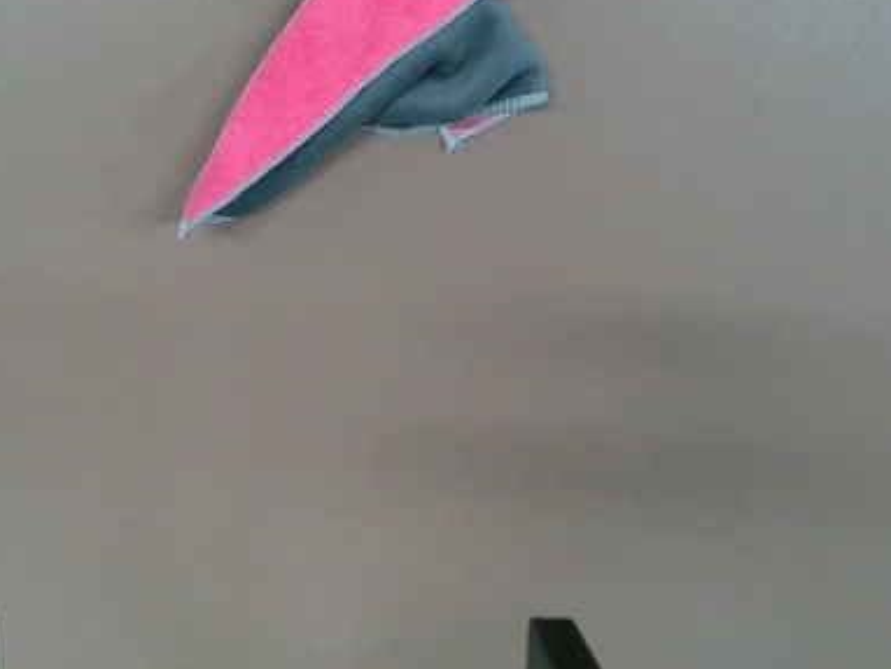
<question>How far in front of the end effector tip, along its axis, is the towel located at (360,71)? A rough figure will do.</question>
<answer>about 0.38 m</answer>
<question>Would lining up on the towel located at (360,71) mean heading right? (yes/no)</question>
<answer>yes</answer>
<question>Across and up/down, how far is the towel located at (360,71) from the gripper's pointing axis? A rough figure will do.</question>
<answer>right 0.03 m, up 0.15 m</answer>
